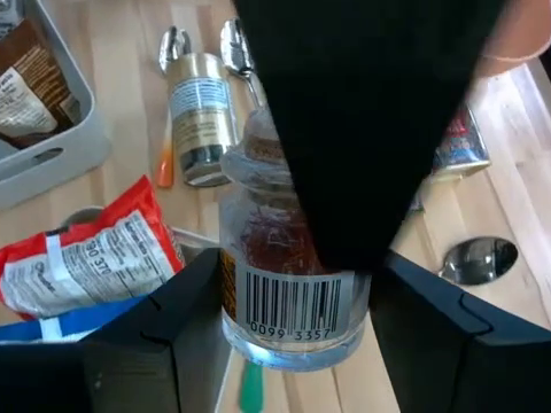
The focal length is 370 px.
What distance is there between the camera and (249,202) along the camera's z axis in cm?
8.2

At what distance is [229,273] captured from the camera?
0.088 metres

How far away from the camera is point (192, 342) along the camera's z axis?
73 millimetres

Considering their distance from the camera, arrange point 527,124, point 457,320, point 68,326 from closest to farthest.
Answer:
1. point 457,320
2. point 68,326
3. point 527,124

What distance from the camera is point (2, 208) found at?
0.314 m

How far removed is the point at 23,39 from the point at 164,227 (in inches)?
6.40

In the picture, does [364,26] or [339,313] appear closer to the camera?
[364,26]

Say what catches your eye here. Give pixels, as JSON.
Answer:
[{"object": "clear jar", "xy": [290, 310]}]

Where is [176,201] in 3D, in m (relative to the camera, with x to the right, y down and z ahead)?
(-0.093, -0.005, 0.349)

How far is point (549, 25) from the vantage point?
1.300ft

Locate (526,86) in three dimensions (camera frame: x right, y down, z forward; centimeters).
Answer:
(30.7, -14.7, 46.3)

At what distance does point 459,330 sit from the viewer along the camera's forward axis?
2.64 inches

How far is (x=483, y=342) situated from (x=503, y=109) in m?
0.471

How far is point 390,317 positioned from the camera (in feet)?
0.316

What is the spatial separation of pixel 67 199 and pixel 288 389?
25.8 cm

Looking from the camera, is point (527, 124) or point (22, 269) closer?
point (22, 269)

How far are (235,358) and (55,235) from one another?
0.176 metres

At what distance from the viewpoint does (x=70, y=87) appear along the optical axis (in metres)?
0.306
